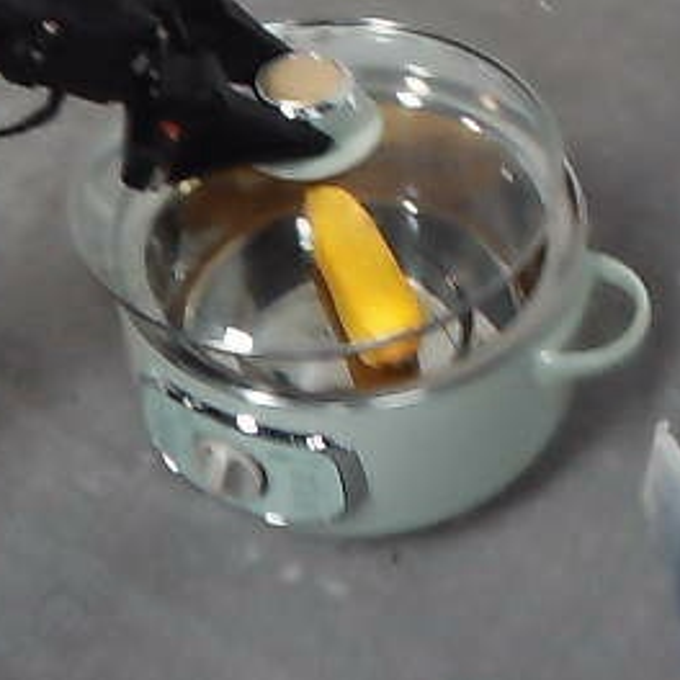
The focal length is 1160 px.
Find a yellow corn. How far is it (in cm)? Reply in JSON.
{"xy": [361, 287], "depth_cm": 59.2}
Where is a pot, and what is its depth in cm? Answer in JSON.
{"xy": [431, 449], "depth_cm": 52.8}
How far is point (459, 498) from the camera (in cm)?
56.6
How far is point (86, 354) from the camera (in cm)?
70.4
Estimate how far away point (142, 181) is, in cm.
54.2
